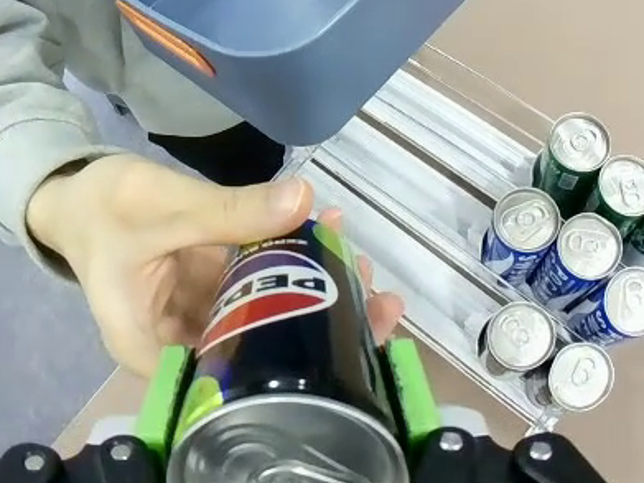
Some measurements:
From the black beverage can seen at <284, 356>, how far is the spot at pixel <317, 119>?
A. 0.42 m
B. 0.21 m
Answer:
B
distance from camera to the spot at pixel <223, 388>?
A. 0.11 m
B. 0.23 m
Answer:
A
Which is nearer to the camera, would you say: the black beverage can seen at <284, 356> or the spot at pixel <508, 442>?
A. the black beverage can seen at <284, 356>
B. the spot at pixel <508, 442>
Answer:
A
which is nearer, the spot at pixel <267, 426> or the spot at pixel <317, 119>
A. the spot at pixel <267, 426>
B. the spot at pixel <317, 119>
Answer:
A
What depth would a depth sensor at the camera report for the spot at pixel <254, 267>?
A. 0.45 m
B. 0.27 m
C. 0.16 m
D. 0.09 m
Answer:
C
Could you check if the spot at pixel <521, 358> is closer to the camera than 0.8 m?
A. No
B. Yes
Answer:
B
